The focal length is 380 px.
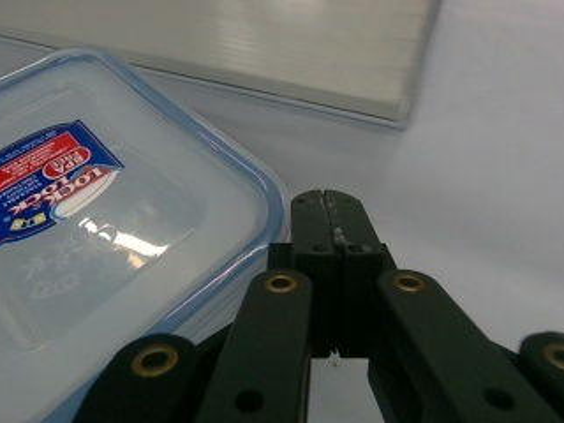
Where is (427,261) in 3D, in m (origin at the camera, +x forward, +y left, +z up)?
(0.135, -0.053, -0.018)

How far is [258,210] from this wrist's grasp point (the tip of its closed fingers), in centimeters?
5.0

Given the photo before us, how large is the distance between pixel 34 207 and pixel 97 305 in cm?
6.8

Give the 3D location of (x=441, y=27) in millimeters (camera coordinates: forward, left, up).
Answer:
(220, -94, 109)

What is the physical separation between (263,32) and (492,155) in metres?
0.139

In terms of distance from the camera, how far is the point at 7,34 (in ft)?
0.816

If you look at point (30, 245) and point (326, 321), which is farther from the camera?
point (30, 245)

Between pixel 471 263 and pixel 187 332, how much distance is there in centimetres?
10.0

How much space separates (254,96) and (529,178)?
0.133 m

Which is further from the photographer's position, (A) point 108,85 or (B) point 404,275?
(A) point 108,85

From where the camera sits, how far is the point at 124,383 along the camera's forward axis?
54 mm

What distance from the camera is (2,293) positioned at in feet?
0.455

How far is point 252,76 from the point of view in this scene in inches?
7.67

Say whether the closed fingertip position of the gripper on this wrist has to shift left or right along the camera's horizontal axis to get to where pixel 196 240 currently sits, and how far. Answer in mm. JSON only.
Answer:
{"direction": "left", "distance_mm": 47}

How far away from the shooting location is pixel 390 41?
0.654 ft

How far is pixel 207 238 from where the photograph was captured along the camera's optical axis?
147 millimetres

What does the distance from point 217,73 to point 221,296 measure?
0.412ft

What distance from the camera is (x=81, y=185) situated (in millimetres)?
172

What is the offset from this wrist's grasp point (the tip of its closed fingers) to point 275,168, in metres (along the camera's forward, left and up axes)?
(0.058, 0.017, 0.028)

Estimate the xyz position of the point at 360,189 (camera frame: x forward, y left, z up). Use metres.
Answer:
(0.158, -0.033, 0.009)

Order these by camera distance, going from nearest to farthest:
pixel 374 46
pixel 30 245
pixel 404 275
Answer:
1. pixel 404 275
2. pixel 30 245
3. pixel 374 46

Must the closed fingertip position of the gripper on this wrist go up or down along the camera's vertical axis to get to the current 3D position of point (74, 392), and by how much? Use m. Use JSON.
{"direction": "down", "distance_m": 0.041}

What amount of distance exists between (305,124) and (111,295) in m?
0.111

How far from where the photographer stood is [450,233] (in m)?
0.141

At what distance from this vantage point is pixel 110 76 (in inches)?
8.28

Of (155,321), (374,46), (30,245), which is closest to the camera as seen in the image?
(155,321)
